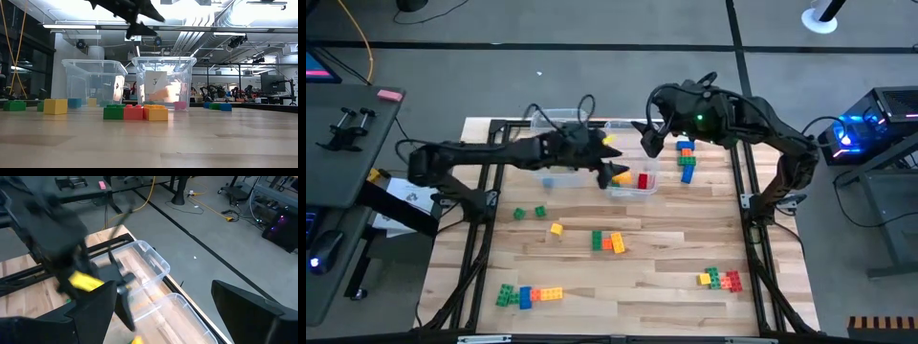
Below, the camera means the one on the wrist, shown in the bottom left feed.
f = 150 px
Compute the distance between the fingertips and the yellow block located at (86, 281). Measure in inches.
6.5
